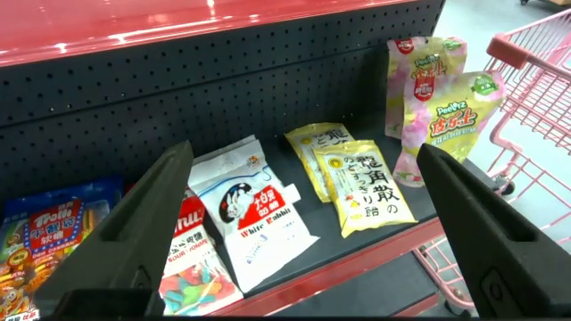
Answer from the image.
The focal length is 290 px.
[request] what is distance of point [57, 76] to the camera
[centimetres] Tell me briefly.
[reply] Point [57, 76] has a depth from the camera of 39.0 centimeters.
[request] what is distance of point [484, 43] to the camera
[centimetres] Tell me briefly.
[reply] Point [484, 43] has a depth from the camera of 233.9 centimeters.
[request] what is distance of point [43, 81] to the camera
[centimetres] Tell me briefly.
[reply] Point [43, 81] has a depth from the camera of 38.7 centimeters.
